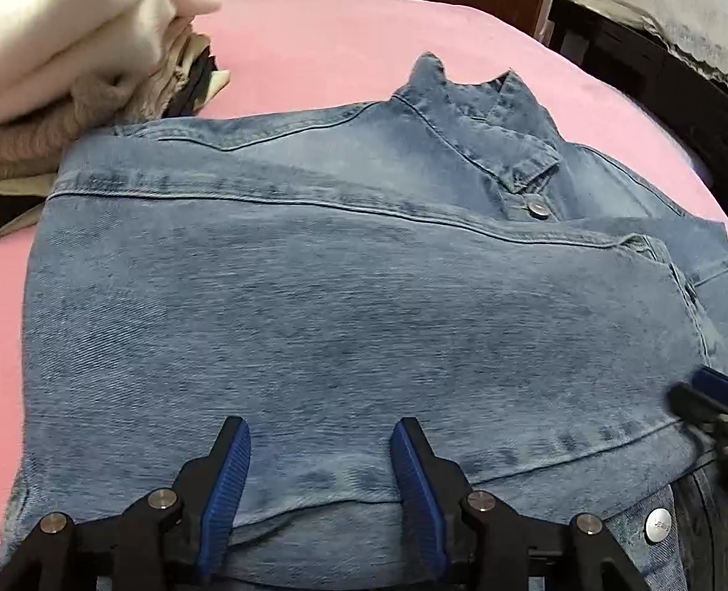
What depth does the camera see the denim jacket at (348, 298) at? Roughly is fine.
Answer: 13 cm.
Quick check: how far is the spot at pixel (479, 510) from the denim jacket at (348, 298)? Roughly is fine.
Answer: 8 cm.
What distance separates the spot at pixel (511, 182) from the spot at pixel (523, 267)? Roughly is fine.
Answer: 9 cm.
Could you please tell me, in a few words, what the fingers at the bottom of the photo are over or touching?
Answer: a folded blue denim garment
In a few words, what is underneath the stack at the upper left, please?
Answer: a pink surface
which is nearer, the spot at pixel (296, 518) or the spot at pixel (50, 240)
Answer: The spot at pixel (296, 518).
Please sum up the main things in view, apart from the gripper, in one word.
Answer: Clothes
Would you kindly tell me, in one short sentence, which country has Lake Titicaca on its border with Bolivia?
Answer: Peru shares Lake Titicaca with Bolivia.
